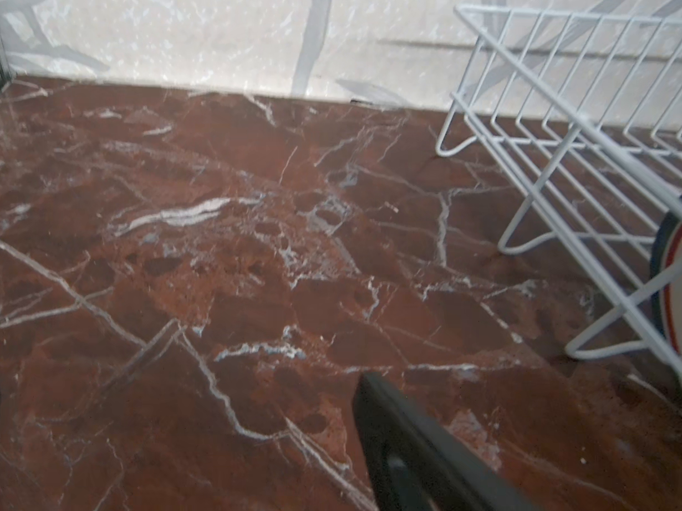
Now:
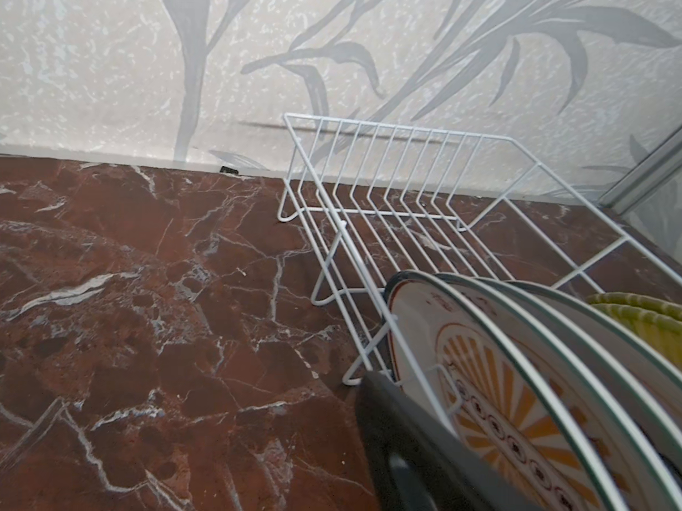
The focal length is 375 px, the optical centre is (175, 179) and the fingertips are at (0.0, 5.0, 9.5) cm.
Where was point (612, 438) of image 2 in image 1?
out of view
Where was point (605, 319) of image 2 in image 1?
out of view
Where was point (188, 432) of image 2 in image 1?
[338, 381]
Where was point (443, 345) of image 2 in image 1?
out of view
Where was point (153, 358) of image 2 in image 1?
[286, 291]
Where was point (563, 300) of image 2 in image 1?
out of view
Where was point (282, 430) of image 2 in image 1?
[476, 400]
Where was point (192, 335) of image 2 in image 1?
[334, 271]
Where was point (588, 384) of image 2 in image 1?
out of view
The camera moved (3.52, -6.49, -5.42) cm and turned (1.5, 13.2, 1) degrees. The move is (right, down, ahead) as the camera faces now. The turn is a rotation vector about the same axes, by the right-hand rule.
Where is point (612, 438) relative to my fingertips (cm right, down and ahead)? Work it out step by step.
Match in image 1: out of view, so can't triangulate
Depth by eye: about 14.8 cm
Right of the camera: about 17.3 cm
Down from the camera: about 9.6 cm
Offset = (right, down, depth) - fingertips = (17.3, 9.6, 14.8) - (0.0, 5.0, 9.5) = (17.3, 4.6, 5.3) cm
Between the fingers? no
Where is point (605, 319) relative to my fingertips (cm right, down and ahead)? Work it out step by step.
Match in image 1: out of view, so can't triangulate
Depth by eye: about 19.4 cm
Right of the camera: about 22.3 cm
Down from the camera: about 6.8 cm
Offset = (right, down, depth) - fingertips = (22.3, 6.8, 19.4) - (0.0, 5.0, 9.5) = (22.3, 1.8, 9.9) cm
Between the fingers? no
